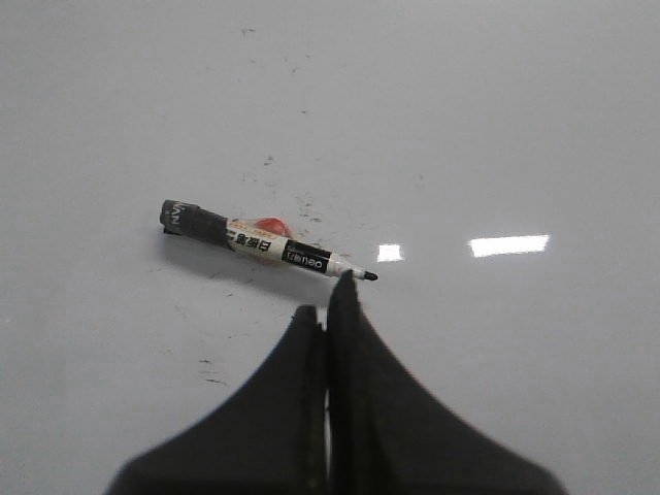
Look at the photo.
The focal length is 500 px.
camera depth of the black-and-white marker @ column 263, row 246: 30.6cm
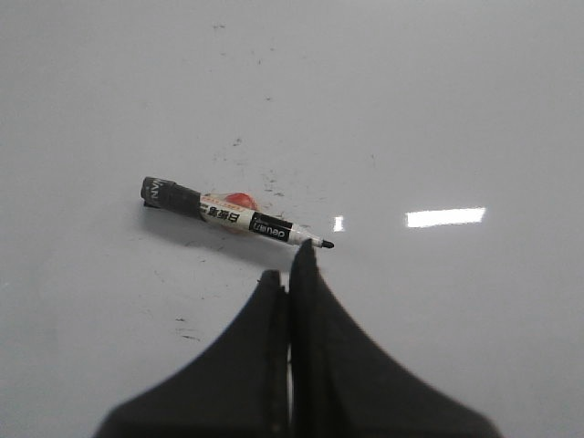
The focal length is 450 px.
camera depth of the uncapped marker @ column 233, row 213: 30.6cm
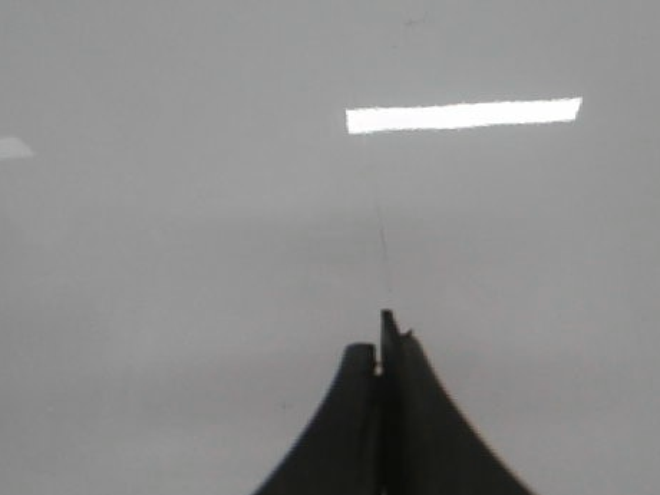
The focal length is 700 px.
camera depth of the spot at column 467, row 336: 29.8cm
